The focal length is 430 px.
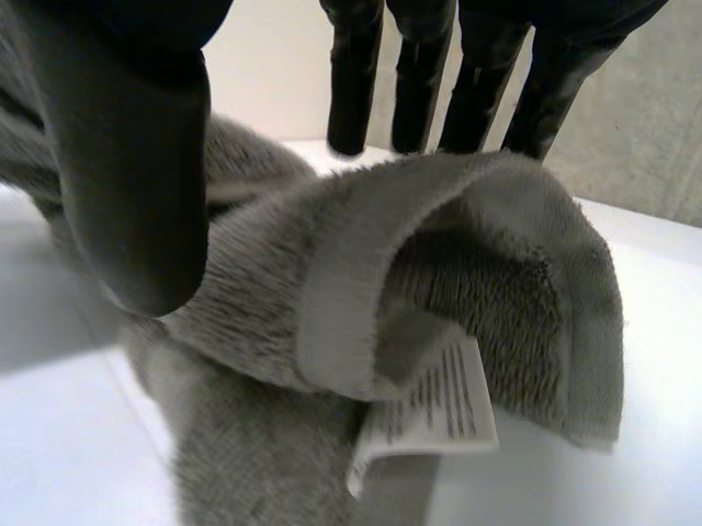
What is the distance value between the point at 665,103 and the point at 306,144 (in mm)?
516

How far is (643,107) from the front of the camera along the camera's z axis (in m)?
0.468

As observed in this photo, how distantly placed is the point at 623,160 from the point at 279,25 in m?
0.540

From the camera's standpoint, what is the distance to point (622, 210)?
49.4cm

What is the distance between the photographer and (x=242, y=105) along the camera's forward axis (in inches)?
27.53

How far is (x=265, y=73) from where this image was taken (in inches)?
27.84

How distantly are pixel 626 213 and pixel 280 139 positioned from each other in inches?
21.24

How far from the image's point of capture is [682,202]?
0.460m

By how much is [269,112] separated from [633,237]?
568 mm

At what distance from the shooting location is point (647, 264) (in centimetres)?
34.7

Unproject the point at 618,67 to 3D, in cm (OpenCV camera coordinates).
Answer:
(30.3, -21.5, 47.8)

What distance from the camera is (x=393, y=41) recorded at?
27.50 inches

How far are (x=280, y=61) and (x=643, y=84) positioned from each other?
519mm

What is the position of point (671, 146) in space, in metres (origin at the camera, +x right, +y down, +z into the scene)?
(0.347, -0.121, 0.457)

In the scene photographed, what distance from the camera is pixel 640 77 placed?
0.465m

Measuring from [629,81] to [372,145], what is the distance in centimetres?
40.9

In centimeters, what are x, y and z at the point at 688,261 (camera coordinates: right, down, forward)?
(28.8, 0.2, 36.1)

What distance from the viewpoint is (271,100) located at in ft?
2.390
